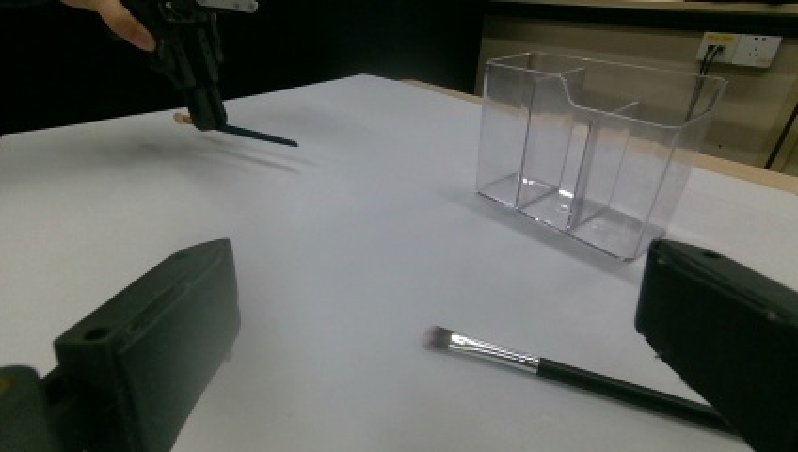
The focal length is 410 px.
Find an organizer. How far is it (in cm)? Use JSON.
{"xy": [591, 136], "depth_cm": 23.3}
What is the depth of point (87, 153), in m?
0.411
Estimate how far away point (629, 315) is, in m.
0.207
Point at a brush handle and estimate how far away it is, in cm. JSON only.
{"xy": [644, 398], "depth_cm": 16.3}
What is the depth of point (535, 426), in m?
0.158
